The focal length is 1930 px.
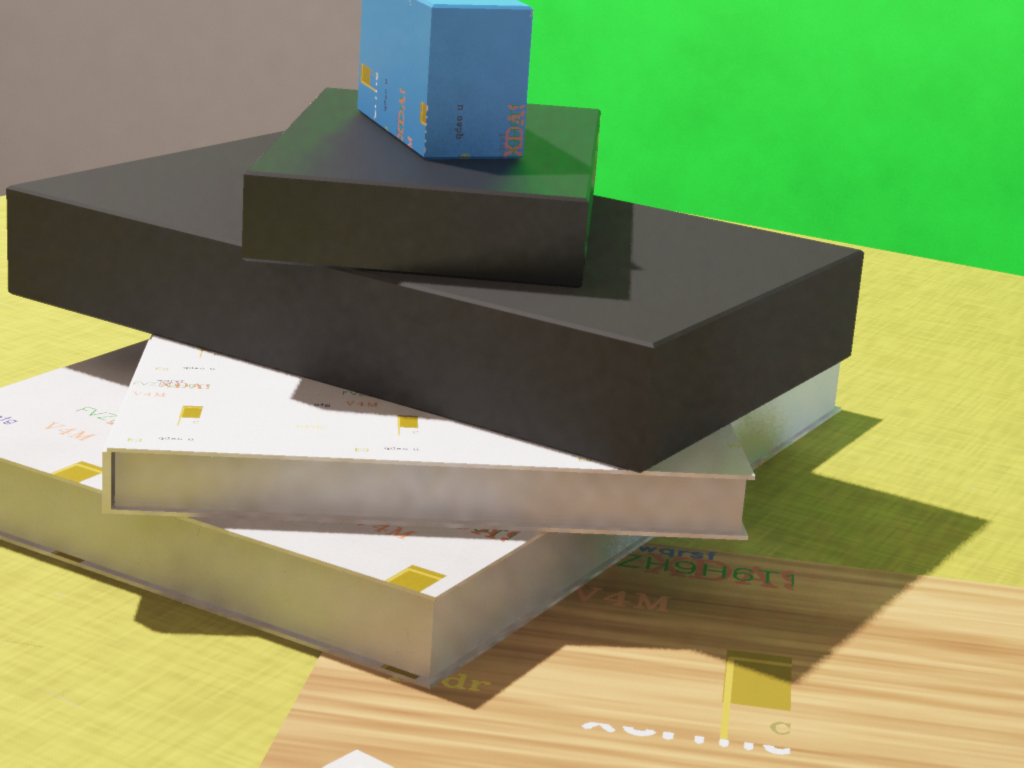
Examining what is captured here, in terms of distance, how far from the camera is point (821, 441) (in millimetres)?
574

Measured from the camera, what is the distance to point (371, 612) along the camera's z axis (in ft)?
1.36

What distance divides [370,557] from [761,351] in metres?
0.12

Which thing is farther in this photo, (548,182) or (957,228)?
(957,228)

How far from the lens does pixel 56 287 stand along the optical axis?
1.703 feet

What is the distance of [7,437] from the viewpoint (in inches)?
18.55

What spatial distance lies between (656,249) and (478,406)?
7.9 centimetres

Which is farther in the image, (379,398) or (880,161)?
(880,161)

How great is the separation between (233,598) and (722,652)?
110 mm

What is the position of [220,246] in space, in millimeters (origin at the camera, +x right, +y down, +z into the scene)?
(-73, -34, 484)

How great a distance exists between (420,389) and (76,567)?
9.1cm

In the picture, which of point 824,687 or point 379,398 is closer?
point 824,687

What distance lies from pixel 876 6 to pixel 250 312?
21.53 inches

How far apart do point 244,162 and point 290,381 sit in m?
0.11

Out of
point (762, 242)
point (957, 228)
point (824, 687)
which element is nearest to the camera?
point (824, 687)

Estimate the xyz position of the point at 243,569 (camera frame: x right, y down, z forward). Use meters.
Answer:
(-0.060, 0.041, 0.430)

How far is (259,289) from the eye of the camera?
480 mm

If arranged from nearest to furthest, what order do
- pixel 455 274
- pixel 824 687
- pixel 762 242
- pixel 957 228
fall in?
pixel 824 687 < pixel 455 274 < pixel 762 242 < pixel 957 228

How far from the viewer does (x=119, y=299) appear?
507mm

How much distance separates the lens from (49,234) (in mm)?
516

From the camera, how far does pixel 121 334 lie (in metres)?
0.63

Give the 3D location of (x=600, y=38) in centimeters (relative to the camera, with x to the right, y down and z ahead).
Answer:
(4.7, -18.2, 102.0)

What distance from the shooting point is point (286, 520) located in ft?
1.42
